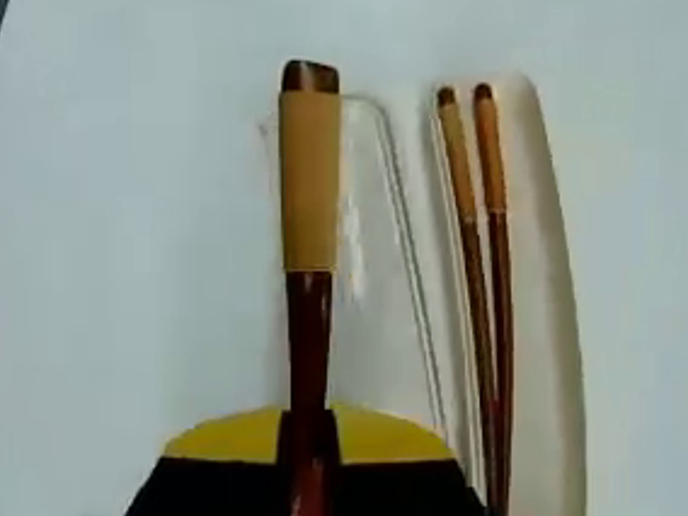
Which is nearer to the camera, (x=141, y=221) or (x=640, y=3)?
(x=141, y=221)

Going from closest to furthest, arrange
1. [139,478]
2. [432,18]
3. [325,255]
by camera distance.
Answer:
[325,255], [139,478], [432,18]

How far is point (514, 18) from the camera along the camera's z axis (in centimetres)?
24.0

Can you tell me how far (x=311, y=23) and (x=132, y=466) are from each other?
232 millimetres

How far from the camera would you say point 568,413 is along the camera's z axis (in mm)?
216

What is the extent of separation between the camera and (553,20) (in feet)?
0.79

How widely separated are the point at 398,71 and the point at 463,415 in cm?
16.3

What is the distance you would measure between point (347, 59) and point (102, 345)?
17.9 centimetres

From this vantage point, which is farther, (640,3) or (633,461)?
(640,3)

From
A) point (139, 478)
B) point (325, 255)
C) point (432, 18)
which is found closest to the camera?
point (325, 255)

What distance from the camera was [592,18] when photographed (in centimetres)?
24.3

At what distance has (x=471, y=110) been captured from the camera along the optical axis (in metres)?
0.23

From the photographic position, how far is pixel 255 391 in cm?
21.6

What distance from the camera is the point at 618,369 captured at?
0.730 ft

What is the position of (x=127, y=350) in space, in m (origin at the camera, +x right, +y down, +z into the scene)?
(-0.097, 0.044, 0.215)

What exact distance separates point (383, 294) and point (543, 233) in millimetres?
79

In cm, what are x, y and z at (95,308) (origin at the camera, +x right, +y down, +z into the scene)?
(-11.3, 2.7, 21.7)

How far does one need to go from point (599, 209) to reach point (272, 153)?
16.1 cm

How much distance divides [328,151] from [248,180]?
10.4cm

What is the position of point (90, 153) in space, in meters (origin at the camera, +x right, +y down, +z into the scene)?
(-0.123, -0.048, 0.224)

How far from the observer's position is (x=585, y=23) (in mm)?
242

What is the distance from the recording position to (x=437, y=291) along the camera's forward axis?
0.730 feet
